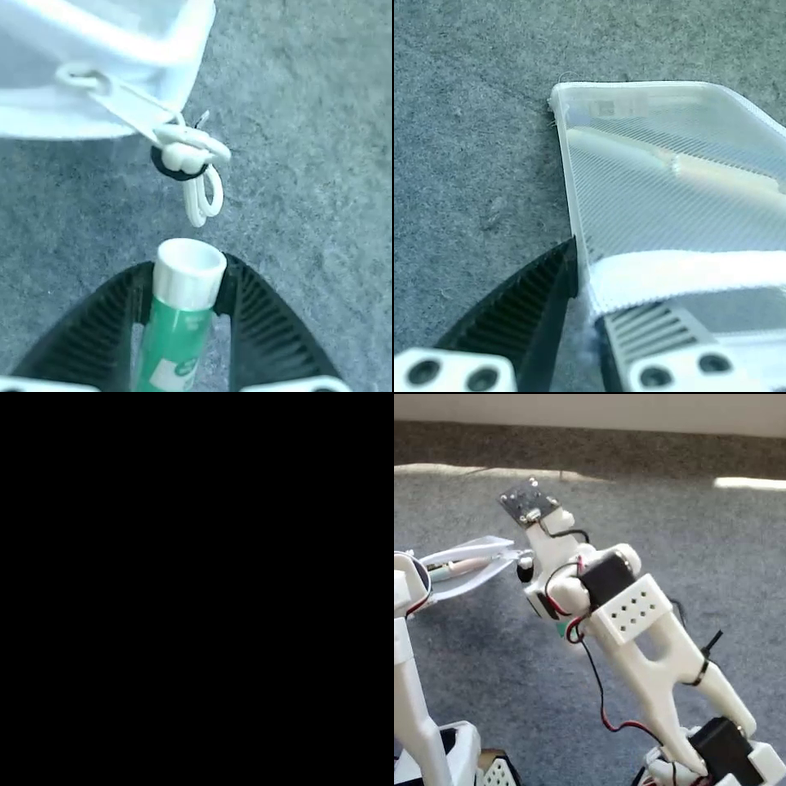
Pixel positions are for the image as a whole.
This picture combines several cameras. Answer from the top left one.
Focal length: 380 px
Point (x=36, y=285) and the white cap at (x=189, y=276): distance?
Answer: about 17.2 centimetres
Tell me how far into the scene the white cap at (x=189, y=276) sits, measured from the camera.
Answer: about 11.4 centimetres
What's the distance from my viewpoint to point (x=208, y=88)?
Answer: about 25.6 centimetres
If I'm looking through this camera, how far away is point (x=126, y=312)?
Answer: about 10.3 centimetres
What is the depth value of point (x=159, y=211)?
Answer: about 25.2 centimetres
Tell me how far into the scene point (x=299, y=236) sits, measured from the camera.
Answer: about 25.1 centimetres
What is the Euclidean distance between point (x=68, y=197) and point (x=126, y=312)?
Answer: about 16.6 centimetres
